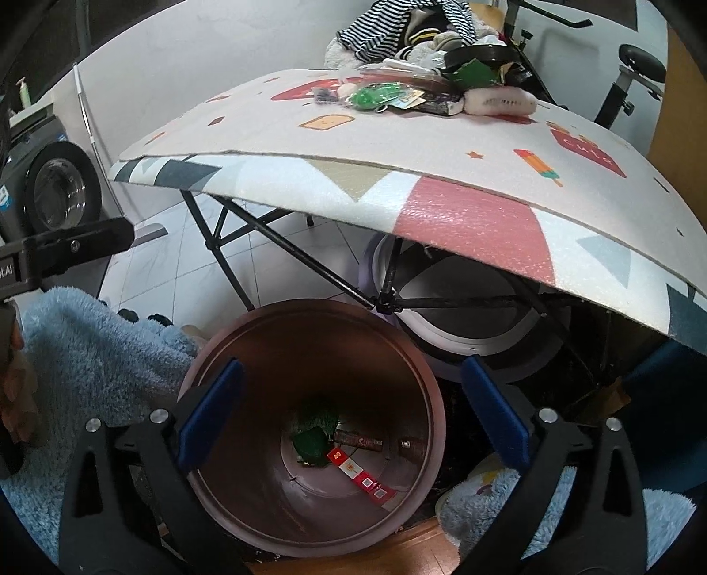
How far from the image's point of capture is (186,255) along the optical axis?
870 millimetres

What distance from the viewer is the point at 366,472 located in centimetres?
33.6

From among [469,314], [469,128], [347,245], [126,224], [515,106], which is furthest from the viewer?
[347,245]

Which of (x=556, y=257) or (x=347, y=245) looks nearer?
(x=556, y=257)

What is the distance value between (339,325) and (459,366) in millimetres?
219

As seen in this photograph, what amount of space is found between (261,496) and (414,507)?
0.762 ft

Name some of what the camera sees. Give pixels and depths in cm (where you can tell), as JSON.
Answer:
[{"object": "red wrapper", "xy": [360, 476], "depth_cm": 33.1}, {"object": "brown bin", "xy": [309, 521]}, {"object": "desk", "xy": [442, 212], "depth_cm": 13.0}]

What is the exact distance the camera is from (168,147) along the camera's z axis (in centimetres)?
26.1

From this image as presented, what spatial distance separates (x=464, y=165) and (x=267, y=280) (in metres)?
0.695

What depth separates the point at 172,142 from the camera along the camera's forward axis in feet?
0.905

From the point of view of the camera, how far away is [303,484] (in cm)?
36.1

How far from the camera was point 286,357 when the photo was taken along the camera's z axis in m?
0.340

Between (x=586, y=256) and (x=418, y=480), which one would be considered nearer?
(x=586, y=256)

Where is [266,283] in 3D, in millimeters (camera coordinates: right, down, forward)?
(-254, 0, 760)

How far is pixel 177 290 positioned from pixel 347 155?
84.4 centimetres

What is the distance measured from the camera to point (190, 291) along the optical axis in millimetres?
759

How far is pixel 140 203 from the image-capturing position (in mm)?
1026

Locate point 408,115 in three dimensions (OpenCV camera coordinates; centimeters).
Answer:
(5.2, -16.1, 22.2)
